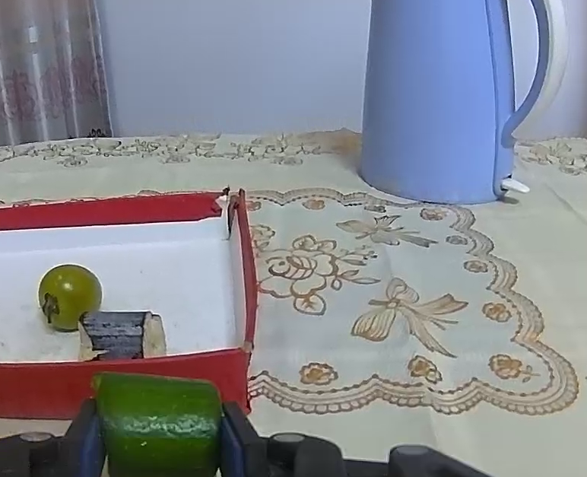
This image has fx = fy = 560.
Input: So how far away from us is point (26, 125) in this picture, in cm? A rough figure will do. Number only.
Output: 126
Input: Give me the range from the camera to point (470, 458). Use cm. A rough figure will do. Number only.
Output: 21
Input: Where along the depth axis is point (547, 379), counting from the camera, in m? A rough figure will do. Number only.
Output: 0.26
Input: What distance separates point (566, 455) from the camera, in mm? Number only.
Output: 209
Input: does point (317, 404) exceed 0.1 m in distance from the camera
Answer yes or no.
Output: Yes.
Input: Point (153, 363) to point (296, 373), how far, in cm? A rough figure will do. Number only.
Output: 8
